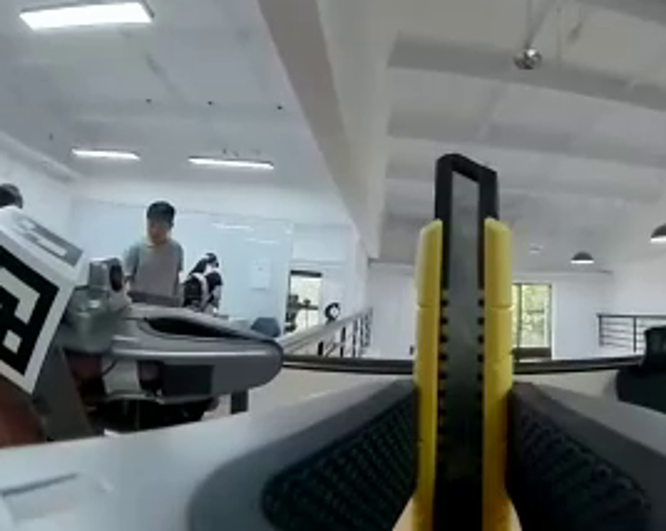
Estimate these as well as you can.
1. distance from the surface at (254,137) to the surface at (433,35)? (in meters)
Approximately 3.60 m
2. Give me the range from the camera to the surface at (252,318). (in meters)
Approximately 6.16 m
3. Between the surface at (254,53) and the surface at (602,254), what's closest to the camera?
The surface at (254,53)
